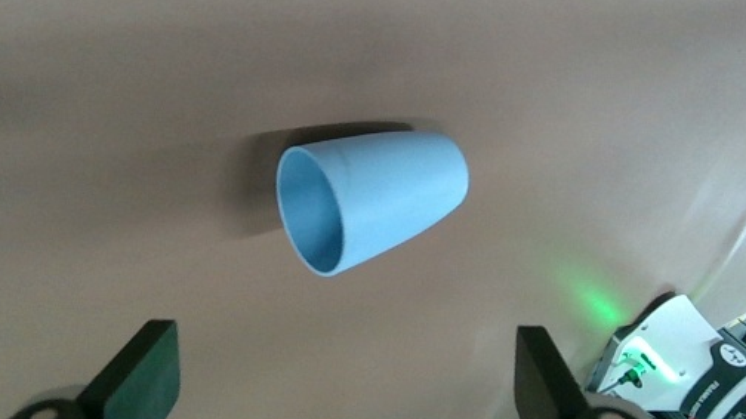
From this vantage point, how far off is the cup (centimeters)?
~30.9 centimetres.
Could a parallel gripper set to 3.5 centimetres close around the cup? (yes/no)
No.
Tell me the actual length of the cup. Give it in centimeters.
~11.8 centimetres.
